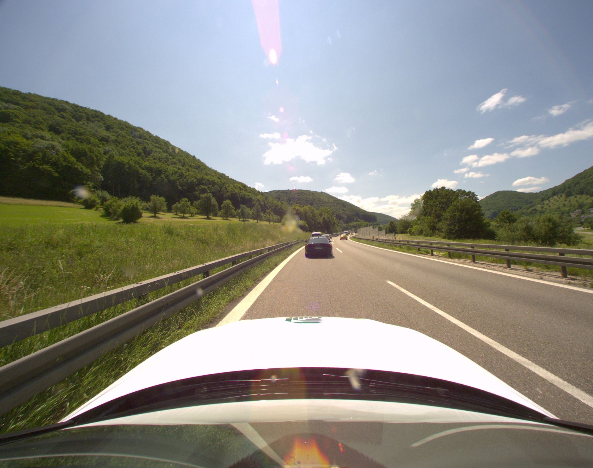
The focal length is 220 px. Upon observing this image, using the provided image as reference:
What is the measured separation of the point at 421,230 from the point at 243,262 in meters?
73.2

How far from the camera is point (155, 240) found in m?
11.6

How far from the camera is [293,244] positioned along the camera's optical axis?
23.3m

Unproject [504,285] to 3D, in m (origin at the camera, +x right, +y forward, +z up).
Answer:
(5.80, 6.32, -1.50)

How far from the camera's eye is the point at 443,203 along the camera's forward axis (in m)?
67.1

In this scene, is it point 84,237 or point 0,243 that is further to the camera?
point 84,237

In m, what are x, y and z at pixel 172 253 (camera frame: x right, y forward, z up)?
(-5.70, 9.85, -0.89)

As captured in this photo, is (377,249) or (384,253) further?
(377,249)

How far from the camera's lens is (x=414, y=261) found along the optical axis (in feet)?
39.2

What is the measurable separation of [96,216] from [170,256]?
299 ft

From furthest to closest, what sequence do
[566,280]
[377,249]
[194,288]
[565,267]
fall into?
[377,249], [565,267], [566,280], [194,288]

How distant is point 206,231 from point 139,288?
55.1 ft

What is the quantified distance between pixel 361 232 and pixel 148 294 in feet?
196

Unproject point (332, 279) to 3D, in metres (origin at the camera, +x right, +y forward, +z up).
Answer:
(1.08, 7.55, -1.57)

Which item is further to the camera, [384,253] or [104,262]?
[384,253]

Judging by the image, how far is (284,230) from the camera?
5550 cm

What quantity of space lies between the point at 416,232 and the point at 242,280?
3020 inches

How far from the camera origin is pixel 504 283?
21.8 feet

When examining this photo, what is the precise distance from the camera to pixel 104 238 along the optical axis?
9.39 m

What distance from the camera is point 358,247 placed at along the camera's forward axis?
84.3 ft

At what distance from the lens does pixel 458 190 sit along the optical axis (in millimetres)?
70755

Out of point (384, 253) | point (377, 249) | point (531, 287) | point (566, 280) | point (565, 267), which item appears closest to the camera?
point (531, 287)

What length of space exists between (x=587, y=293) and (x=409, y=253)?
1155 centimetres
